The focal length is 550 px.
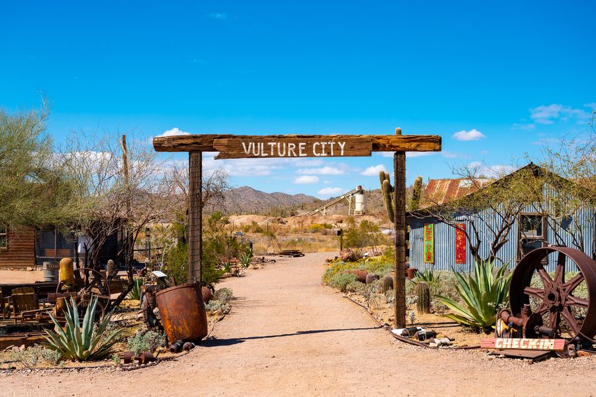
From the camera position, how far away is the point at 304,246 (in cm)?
4084

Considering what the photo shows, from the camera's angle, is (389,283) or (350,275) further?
(350,275)

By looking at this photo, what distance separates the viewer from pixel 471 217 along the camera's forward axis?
1867 cm

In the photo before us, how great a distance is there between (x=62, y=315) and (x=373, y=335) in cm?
566

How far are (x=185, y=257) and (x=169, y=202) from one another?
7.46m

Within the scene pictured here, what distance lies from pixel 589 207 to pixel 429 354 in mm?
8677

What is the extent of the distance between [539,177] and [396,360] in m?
9.18

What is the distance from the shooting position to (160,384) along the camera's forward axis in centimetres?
682

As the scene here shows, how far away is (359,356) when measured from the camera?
8.08 m

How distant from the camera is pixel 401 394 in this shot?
6.20 m

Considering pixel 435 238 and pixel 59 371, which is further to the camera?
pixel 435 238

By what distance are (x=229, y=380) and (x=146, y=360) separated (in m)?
1.51

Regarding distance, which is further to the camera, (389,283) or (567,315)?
(389,283)

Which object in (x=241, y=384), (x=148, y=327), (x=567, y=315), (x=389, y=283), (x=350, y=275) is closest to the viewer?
(x=241, y=384)

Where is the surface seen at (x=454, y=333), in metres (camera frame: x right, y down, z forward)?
(2.71, 2.34, 9.55)

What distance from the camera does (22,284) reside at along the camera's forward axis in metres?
12.5

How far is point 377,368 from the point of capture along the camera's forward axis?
24.0 feet

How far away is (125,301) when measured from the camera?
602 inches

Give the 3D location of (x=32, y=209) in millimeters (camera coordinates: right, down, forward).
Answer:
(-6849, 273, 14219)

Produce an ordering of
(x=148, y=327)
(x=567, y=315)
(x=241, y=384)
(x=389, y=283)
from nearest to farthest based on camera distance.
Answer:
(x=241, y=384)
(x=567, y=315)
(x=148, y=327)
(x=389, y=283)

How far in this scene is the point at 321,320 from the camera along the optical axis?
11.6 meters

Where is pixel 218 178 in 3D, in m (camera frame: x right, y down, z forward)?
(-3.79, -0.95, 26.42)

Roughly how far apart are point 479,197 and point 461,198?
2.23ft
